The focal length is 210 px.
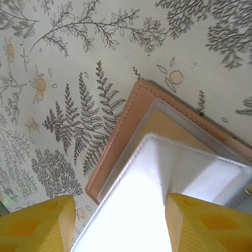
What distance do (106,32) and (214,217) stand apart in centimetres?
12.1

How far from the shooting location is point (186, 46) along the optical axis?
0.11 m

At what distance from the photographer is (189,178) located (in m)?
0.11

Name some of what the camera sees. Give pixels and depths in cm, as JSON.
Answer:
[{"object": "card holder", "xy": [122, 131], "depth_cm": 13.8}]

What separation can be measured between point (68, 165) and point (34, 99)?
7.2 centimetres

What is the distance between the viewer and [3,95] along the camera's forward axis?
22.5cm

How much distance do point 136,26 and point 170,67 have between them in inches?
1.32

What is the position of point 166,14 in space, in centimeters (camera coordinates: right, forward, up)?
(2.2, 11.1, 6.0)

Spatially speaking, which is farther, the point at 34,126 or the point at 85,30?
the point at 34,126

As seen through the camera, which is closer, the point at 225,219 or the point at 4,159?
the point at 225,219

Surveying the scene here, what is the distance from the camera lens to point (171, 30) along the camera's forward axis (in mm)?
111

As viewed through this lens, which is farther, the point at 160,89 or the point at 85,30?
the point at 85,30

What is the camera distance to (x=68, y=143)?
0.18m

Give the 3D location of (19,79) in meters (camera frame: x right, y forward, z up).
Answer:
(-0.107, 0.201, 0.047)

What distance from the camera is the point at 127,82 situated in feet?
0.43

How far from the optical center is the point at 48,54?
0.17m

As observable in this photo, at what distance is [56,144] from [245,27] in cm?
16.2

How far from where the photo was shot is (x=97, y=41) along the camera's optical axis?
139 mm
